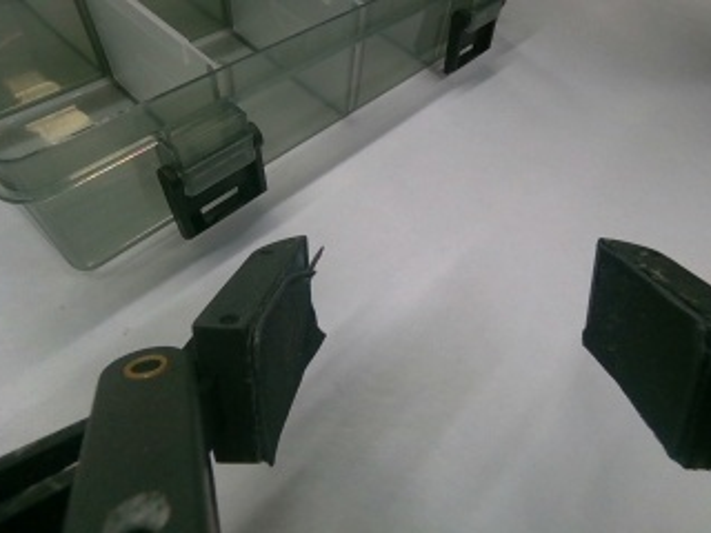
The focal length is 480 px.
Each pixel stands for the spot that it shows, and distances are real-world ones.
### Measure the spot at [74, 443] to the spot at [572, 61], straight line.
They're about 226 millimeters apart.

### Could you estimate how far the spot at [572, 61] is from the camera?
About 207 millimeters.

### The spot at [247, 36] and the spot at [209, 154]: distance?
~89 millimeters

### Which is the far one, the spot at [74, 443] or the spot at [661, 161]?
The spot at [661, 161], by depth.

